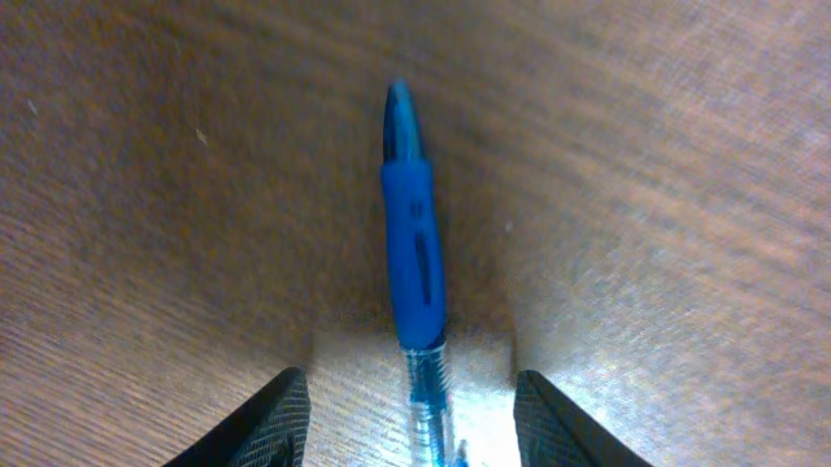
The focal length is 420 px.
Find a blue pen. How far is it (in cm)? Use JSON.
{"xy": [413, 247], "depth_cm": 8.9}
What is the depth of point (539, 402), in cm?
7.6
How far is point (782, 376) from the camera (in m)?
0.100
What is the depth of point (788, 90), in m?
0.094
